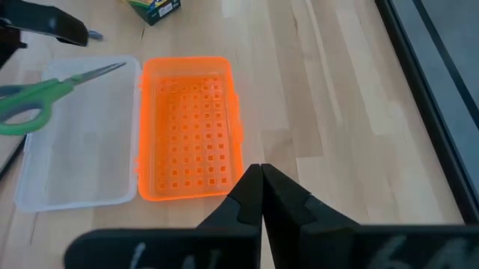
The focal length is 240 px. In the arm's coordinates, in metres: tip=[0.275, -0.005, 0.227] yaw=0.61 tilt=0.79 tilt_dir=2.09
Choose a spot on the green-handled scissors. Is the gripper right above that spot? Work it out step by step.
Green-handled scissors: at (34, 96)
Going straight down, the gripper lands at: (232, 222)
Error right in the picture ≈ -0.197 m
Error up in the picture ≈ 0.099 m
Picture right, in the arm's axes = (cos(yaw), sin(yaw)) = (cos(0.61), sin(0.61)) = (0.820, 0.573)
Picture up, in the arm's axes = (-sin(yaw), cos(yaw)) = (-0.573, 0.820)
Move = error right × picture right + error up × picture up = -0.197 × (0.820, 0.573) + 0.099 × (-0.573, 0.820) = (-0.218, -0.032) m
New position = tip + move = (0.275, -0.005) + (-0.218, -0.032) = (0.057, -0.037) m
Distance to move = √((-0.218)² + (-0.032)²) = 0.220 m
Lined up (within 0.02 m)? 0.220 ≥ 0.02, so no
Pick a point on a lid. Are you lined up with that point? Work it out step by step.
Lid: at (78, 175)
Going straight down, the gripper lands at: (232, 222)
Error right in the picture ≈ -0.211 m
Error up in the picture ≈ 0.057 m
Picture right, in the arm's axes = (cos(yaw), sin(yaw)) = (cos(0.61), sin(0.61)) = (0.820, 0.573)
Picture up, in the arm's axes = (-sin(yaw), cos(yaw)) = (-0.573, 0.820)
Move = error right × picture right + error up × picture up = -0.211 × (0.820, 0.573) + 0.057 × (-0.573, 0.820) = (-0.206, -0.074) m
New position = tip + move = (0.275, -0.005) + (-0.206, -0.074) = (0.069, -0.079) m
Distance to move = √((-0.206)² + (-0.074)²) = 0.219 m
Lined up (within 0.02 m)? 0.219 ≥ 0.02, so no
